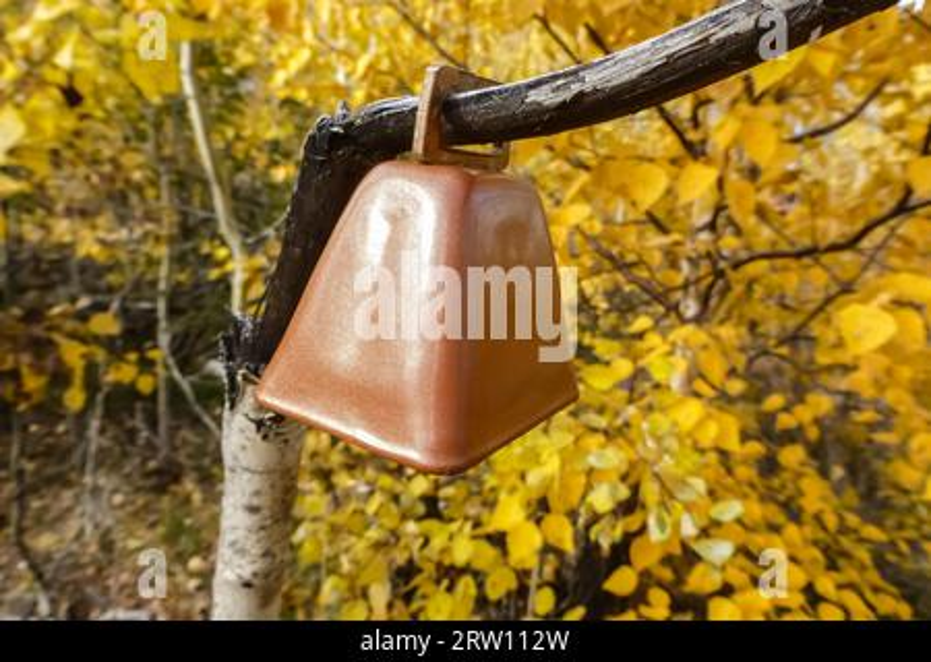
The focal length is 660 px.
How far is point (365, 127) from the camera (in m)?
0.31
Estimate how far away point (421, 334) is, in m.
0.28
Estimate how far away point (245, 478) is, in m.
0.45
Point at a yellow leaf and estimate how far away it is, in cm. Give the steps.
Pixel: (865, 327)
Edges: (838, 325), (896, 329)
Span in the image = sqrt((896 - 838)**2 + (329 - 325)**2) = 58 px
Actual span ~ 4.2 cm
Depth = focal length * actual span / span in the image = 660 * 4.2 / 58 = 47.8 cm
